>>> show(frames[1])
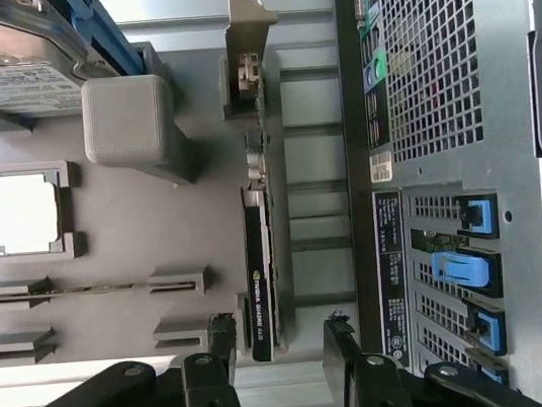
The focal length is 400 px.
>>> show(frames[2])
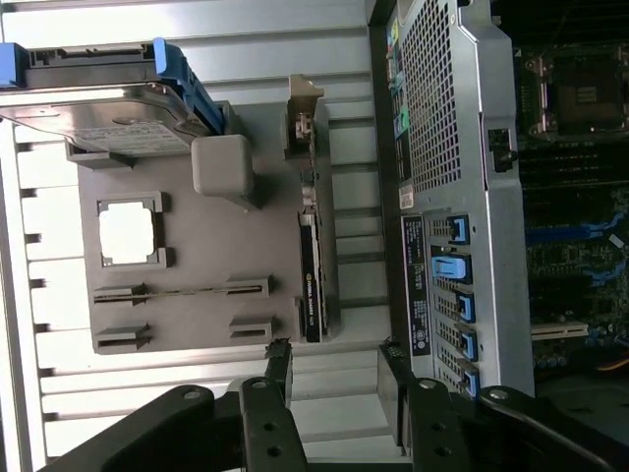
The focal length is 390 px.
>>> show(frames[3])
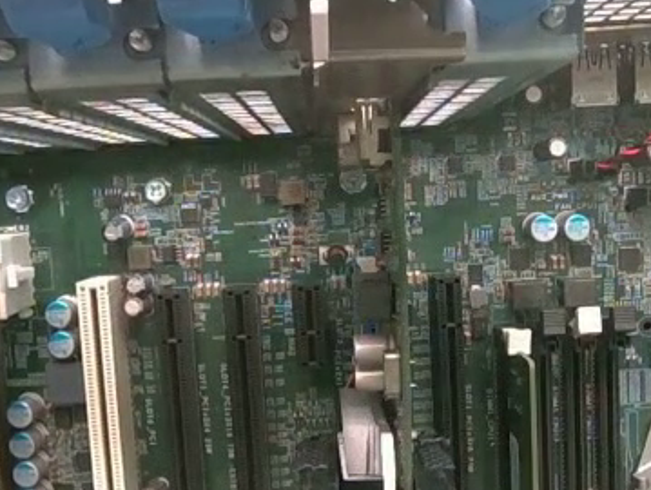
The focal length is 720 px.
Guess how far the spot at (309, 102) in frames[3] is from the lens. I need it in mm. I'd estimate 141 mm.
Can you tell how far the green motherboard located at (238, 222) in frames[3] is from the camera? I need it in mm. I'd estimate 216 mm.
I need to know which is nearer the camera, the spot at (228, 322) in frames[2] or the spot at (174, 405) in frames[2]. That's the spot at (174, 405) in frames[2].
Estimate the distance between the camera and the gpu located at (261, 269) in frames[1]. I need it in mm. 200 mm, roughly.
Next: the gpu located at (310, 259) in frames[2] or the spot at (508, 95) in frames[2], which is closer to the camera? It's the spot at (508, 95) in frames[2].
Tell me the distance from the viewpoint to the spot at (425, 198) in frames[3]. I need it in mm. The depth is 215 mm.
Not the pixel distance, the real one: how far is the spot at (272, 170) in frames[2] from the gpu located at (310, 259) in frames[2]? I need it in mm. I get 109 mm.
